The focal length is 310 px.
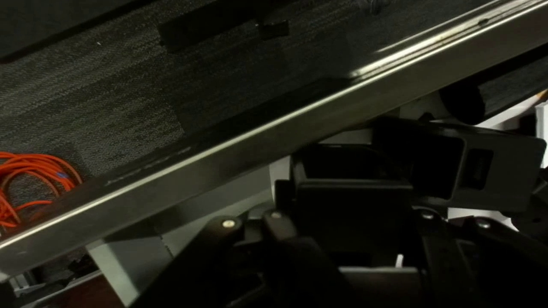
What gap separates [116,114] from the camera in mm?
879

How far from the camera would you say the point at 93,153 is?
901 millimetres

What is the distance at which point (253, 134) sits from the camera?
13.3 centimetres

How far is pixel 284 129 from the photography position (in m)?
0.134

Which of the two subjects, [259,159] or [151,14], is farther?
[151,14]

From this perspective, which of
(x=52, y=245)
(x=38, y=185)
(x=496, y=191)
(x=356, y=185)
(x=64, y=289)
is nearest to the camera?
(x=356, y=185)

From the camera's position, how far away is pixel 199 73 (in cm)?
86.9

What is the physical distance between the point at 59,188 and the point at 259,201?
0.913m

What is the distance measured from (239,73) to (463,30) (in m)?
0.780

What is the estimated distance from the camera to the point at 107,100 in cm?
86.8

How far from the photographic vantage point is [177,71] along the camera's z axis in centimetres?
86.3

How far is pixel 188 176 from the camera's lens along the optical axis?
13.6 cm

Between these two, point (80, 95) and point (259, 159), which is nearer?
point (259, 159)

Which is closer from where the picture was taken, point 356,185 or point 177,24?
point 356,185

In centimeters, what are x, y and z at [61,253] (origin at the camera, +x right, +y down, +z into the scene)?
(-9.8, 4.4, 14.4)

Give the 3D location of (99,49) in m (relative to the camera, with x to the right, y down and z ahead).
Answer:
(-0.468, -0.283, 0.832)

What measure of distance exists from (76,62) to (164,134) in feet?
0.951

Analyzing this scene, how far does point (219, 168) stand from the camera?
0.137 m

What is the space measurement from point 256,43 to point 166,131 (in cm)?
35.7

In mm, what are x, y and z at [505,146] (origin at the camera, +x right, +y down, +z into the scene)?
(125, -5, 171)

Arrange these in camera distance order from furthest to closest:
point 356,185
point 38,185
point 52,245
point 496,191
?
point 38,185, point 496,191, point 52,245, point 356,185

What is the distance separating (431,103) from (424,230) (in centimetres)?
12.9

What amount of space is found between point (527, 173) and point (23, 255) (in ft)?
0.854
